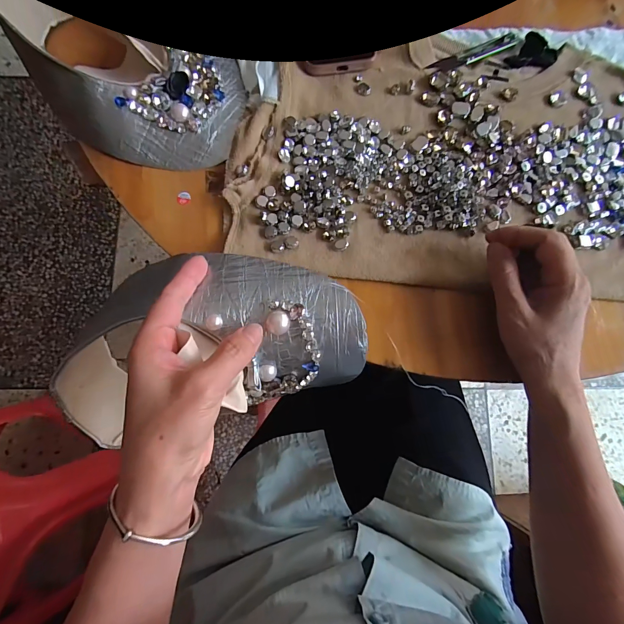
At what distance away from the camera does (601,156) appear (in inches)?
13.35

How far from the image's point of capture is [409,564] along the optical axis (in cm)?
31.4

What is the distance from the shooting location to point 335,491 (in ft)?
1.150

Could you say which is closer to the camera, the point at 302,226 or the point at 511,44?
the point at 302,226

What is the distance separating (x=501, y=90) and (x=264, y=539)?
0.504 m

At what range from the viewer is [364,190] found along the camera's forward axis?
32.9cm

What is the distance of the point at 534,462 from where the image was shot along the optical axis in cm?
29.5

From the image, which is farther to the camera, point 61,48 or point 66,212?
point 66,212

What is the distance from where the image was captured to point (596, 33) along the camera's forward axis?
0.370 m

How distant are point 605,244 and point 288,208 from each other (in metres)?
0.294

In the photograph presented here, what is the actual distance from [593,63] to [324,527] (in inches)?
21.28

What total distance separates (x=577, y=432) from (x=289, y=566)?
259mm

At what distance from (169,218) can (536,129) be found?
36.7 cm

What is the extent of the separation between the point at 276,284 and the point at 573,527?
29.3 centimetres

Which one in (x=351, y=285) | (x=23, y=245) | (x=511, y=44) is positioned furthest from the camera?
(x=23, y=245)

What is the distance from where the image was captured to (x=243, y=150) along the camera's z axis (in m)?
0.331

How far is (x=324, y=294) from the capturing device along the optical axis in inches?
10.08

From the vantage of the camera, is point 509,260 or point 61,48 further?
point 61,48

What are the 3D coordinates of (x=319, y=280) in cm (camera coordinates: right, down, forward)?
(0.6, -2.3, 26.0)

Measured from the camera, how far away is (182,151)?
13.31 inches

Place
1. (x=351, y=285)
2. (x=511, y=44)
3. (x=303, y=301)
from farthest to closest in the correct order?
1. (x=511, y=44)
2. (x=351, y=285)
3. (x=303, y=301)

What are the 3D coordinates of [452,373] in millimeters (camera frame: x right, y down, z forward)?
(123, 54, 307)

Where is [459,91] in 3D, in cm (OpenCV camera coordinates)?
(14.5, -21.7, 34.3)
